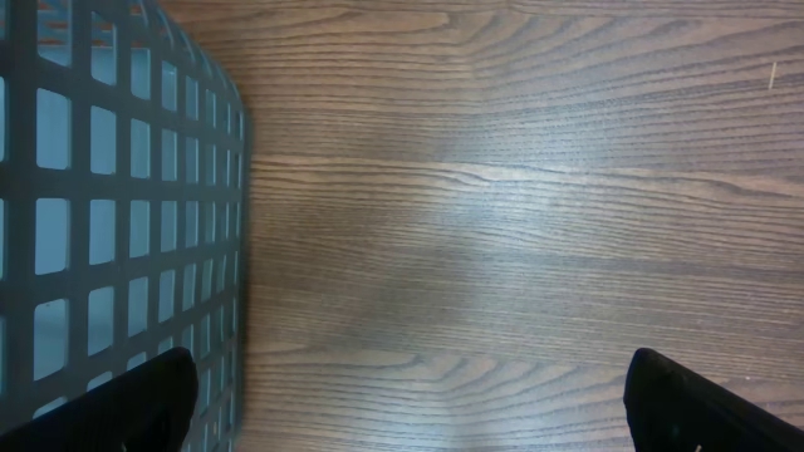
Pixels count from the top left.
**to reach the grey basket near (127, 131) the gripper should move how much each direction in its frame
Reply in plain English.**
Roughly 0.132 meters to the left, 0.029 meters up and 0.123 meters forward.

